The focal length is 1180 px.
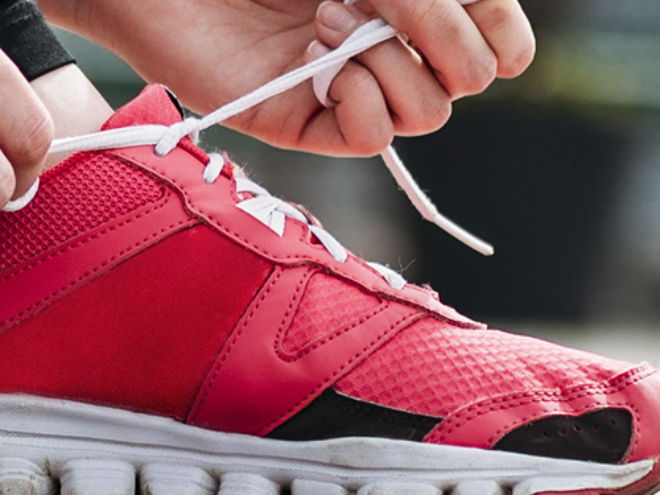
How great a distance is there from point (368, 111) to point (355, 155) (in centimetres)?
7

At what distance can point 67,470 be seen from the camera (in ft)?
2.83

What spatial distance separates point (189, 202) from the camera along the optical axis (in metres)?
0.93

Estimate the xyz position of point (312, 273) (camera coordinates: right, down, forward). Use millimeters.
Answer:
(-15, 21, 958)

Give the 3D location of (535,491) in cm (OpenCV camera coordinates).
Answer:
(14, 17, 88)

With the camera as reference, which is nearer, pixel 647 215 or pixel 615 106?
pixel 615 106

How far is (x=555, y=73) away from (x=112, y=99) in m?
1.67

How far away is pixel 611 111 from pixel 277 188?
157cm

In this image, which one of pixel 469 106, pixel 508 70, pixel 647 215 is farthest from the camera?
pixel 647 215

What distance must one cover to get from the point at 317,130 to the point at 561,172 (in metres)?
2.53

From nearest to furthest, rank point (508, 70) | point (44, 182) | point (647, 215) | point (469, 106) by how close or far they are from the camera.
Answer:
point (44, 182)
point (508, 70)
point (469, 106)
point (647, 215)

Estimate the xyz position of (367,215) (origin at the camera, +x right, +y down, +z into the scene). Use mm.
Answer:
(168, -147, 5492)

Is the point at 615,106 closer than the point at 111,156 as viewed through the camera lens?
No

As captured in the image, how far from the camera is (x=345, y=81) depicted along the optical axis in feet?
3.77

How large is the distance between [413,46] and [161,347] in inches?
15.3

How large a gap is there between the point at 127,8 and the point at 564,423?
651 millimetres

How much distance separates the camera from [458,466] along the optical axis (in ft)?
2.94

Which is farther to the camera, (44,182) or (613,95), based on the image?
(613,95)

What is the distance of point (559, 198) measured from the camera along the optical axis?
3.66m

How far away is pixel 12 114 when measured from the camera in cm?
71

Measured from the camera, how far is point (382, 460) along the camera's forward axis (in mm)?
900

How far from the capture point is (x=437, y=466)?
35.4 inches

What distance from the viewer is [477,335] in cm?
97
